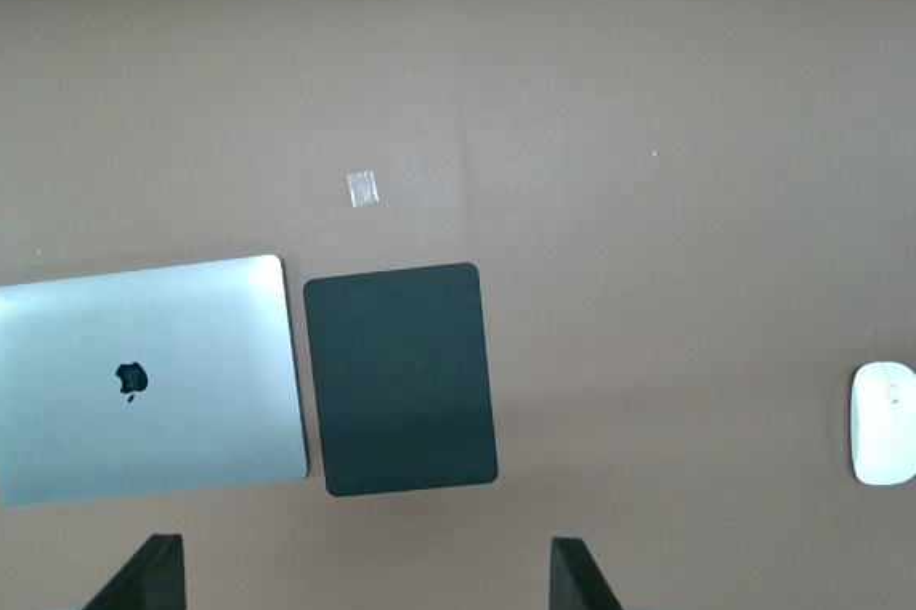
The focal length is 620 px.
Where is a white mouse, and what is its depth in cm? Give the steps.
Location: (886, 382)
Opposite edges: (883, 361), (883, 483)
Apparent size = 483 − 361 = 122 px
Physical size ≈ 11.2 cm
Depth = focal length × physical size / apparent size = 620 × 11.2 / 122 = 56.9 cm
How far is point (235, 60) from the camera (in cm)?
56.4
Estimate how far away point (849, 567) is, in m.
0.57
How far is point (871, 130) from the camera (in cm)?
54.3
